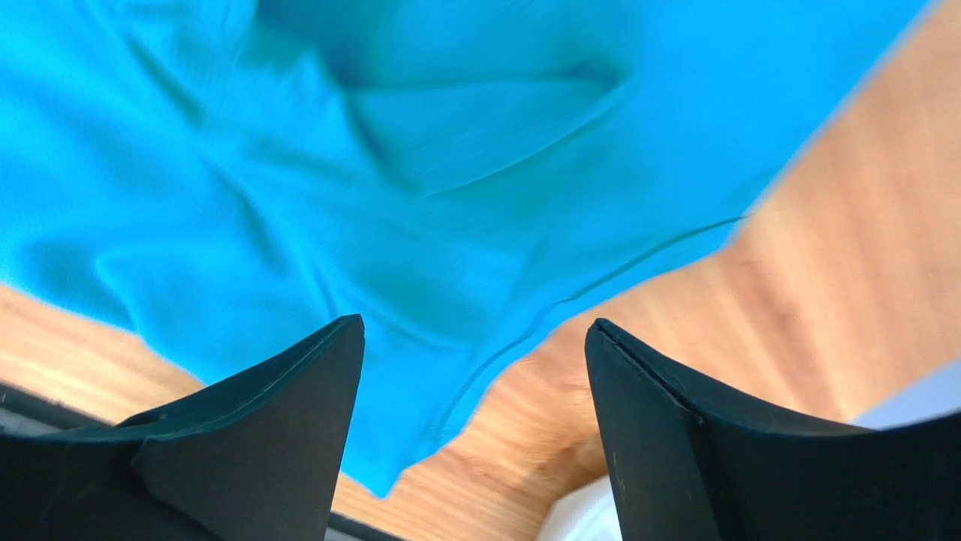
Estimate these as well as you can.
**Question:** How far forward of the tool tip is the teal cloth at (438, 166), along the tool axis (centimetres)? No need to be exact.
**Answer:** 6 cm

**Question:** Check: the teal cloth lies to the left of the end effector?
**Answer:** Yes

